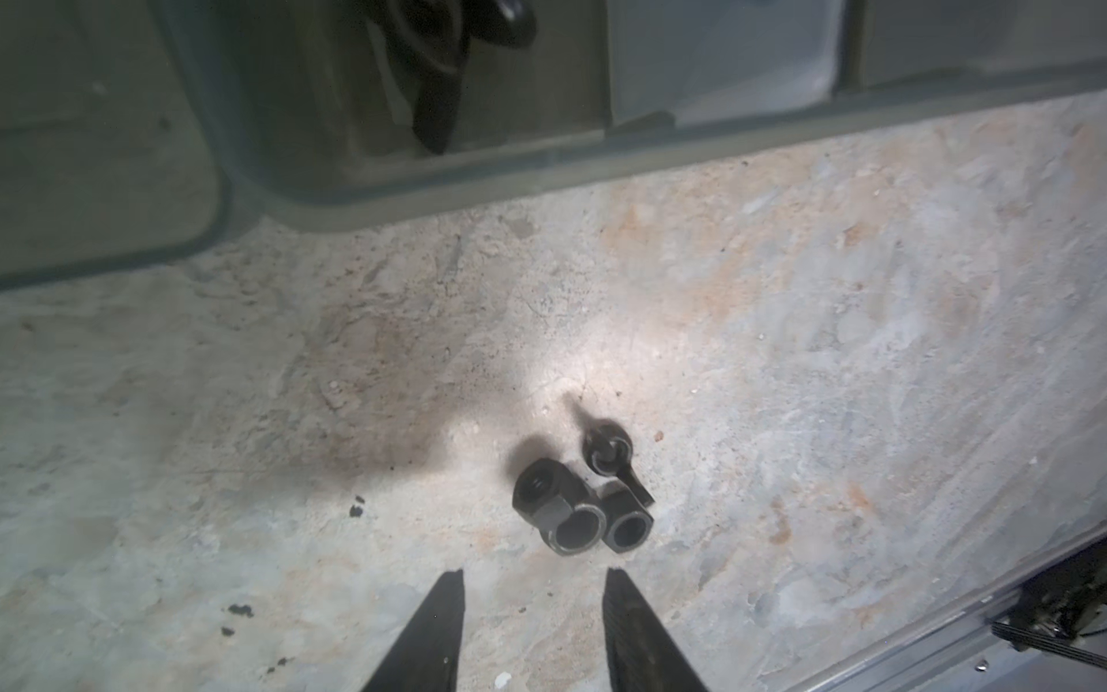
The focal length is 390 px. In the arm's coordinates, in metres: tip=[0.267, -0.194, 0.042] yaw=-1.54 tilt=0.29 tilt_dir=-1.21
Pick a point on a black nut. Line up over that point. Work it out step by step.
Black nut: at (628, 520)
Going straight down, the gripper lands at: (502, 495)
Error right in the image ≈ 0.043 m
Error up in the image ≈ -0.013 m
Image right, in the arm's axes = (cos(yaw), sin(yaw)) = (cos(-1.54), sin(-1.54)) = (0.031, -1.000)
Image up, in the arm's axes = (-sin(yaw), cos(yaw)) = (1.000, 0.031)
Move = error right × image right + error up × image up = 0.043 × (0.031, -1.000) + (-0.013) × (1.000, 0.031) = (-0.012, -0.043) m
Goal = tip + move = (0.267, -0.194) + (-0.012, -0.043) = (0.255, -0.237) m
Length of the move = √((-0.012)² + (-0.043)²) = 0.045 m
Lined up already (within 0.02 m)? 0.045 ≥ 0.02, so no
